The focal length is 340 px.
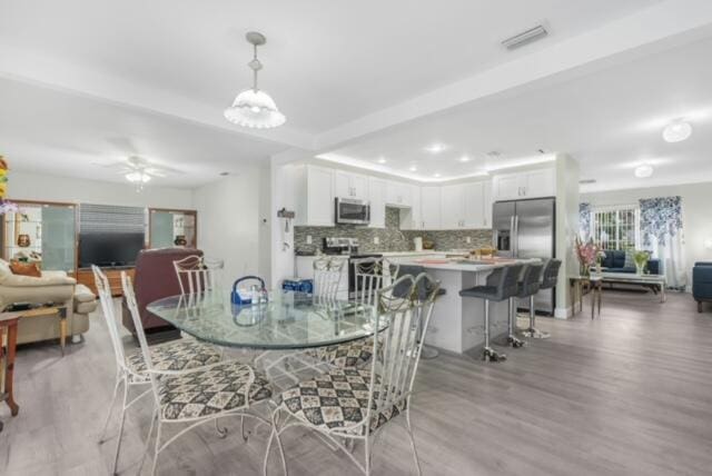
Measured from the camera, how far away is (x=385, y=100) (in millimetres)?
3168

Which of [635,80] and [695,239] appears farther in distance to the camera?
[695,239]

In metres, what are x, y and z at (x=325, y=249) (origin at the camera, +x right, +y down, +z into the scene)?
(-0.51, 0.20, 5.73)

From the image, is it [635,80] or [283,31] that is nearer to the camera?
[283,31]

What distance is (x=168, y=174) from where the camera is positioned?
6.15m

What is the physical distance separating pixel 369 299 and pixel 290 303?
2.06 feet

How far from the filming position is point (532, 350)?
357 cm

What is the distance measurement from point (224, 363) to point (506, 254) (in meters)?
5.03

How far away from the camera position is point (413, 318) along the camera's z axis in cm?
145

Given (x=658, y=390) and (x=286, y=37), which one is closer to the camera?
(x=286, y=37)

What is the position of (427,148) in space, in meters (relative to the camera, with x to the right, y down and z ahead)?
(1.01, -1.27, 4.84)

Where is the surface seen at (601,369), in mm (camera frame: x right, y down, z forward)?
(2200, 1182, 3068)

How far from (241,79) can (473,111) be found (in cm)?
222

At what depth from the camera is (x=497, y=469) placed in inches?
68.5

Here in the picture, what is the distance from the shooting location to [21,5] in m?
1.92

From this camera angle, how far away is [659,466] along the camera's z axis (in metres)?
1.76

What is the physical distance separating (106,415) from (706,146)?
759cm

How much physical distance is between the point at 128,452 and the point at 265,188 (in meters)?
4.01

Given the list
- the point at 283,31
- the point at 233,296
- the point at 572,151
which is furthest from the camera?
the point at 572,151

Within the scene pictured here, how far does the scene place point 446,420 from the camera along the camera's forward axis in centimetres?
219

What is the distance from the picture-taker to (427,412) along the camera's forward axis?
230cm

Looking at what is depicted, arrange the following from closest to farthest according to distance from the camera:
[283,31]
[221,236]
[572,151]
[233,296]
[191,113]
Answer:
[283,31] < [233,296] < [191,113] < [572,151] < [221,236]

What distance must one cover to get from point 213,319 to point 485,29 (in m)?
2.49
